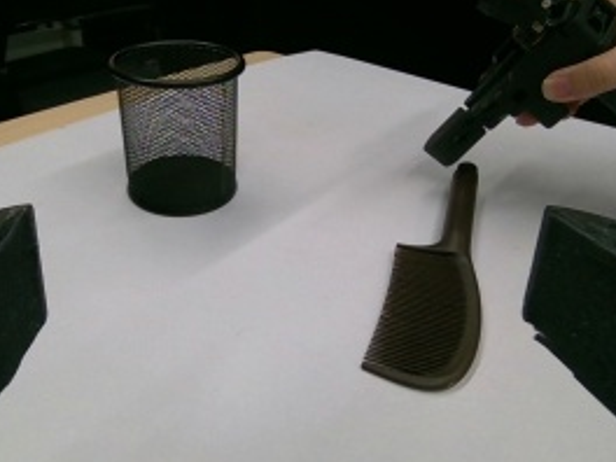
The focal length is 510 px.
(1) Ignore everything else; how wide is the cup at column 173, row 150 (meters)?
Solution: roughly 0.074 m
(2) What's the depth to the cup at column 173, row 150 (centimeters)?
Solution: roughly 33.0 cm
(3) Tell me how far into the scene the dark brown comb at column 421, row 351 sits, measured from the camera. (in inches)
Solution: roughly 10.1 in
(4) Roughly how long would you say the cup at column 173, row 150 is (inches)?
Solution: roughly 5.0 in
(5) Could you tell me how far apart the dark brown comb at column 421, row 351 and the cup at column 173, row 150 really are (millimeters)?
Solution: roughly 191 mm
